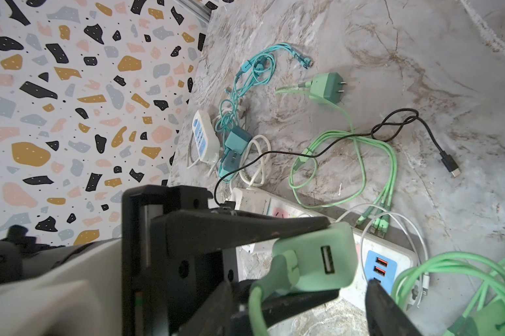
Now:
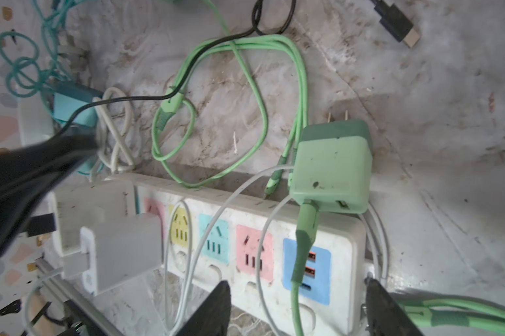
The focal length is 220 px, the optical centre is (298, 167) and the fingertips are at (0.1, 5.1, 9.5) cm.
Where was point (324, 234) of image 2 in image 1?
[395, 252]
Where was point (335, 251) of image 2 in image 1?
[400, 263]
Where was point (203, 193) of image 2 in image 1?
[316, 214]
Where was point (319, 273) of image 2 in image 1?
[388, 273]
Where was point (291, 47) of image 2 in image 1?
[390, 150]
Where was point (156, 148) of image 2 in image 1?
[291, 180]
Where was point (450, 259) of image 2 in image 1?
[467, 288]
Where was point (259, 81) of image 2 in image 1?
[364, 160]
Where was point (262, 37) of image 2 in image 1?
[374, 140]
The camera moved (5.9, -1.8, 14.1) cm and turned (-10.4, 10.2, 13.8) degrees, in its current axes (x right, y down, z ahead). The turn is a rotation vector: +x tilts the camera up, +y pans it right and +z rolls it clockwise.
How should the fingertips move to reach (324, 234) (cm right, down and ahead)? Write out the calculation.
In image 1: (395, 252)
Lens distortion: small, but non-square pixels can throw off triangulation
Depth ~ 13.0 cm
Right of the camera ~ 1.6 cm
Down from the camera ~ 3.7 cm
Offset = (right, down, depth) - fingertips = (1.6, 3.7, 13.0) - (0.1, 5.1, 9.5) = (1.5, -1.4, 3.5) cm
Between the fingers? no
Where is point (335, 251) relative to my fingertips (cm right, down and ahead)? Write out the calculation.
In image 1: (400, 263)
Lens distortion: small, but non-square pixels can throw off triangulation
Depth ~ 12.8 cm
Right of the camera ~ 2.2 cm
Down from the camera ~ 4.6 cm
Offset = (right, down, depth) - fingertips = (2.2, 4.6, 12.8) - (0.1, 5.1, 9.5) = (2.1, -0.5, 3.3) cm
Between the fingers? no
